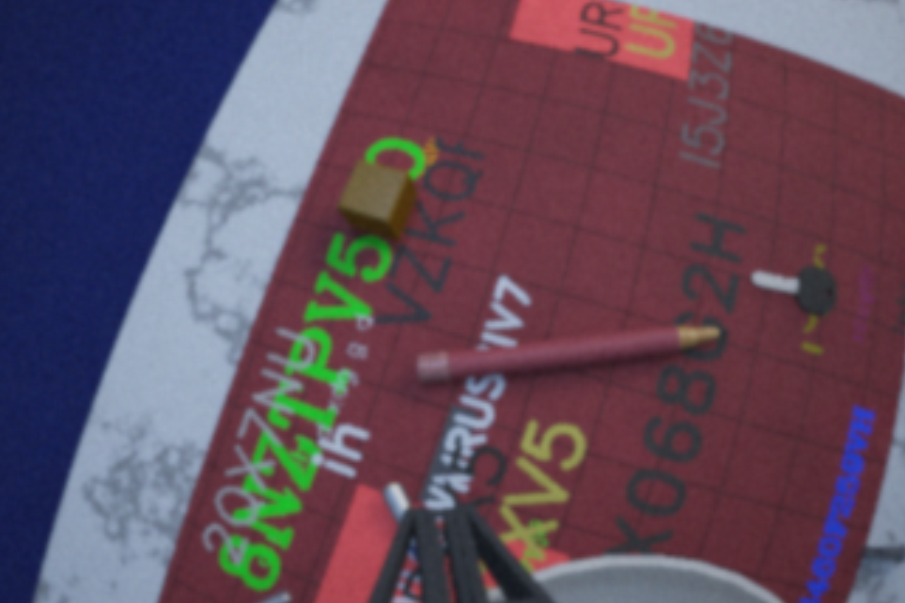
How far must I translate sideways so my jaws align with the bolt located at (886, 553), in inches?
9.3 in right
Q: fingertip offset to the cube located at (379, 198) in gripper frame, in inches?
0.2 in left; 1.3 in up; 7.5 in forward
How far left/right, up/down and in/out from the fingertips is the key located at (804, 288), in inches?
7.9 in right; 0.1 in up; 5.6 in forward
Camera view: the marker located at (559, 353) left or right of the gripper?
right
For alignment with point (576, 545), is a left correction of the hand required? Reply YES or NO.
NO
